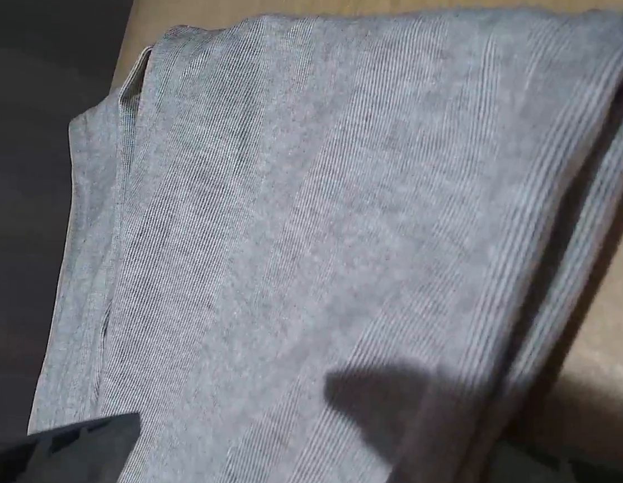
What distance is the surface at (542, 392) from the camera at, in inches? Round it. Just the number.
4
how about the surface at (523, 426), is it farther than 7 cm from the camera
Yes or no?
Yes
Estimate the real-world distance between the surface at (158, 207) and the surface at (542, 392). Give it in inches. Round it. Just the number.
7
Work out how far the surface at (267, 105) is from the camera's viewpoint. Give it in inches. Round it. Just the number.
8
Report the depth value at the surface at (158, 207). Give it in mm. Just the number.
241
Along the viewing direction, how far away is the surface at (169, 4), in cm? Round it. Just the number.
42
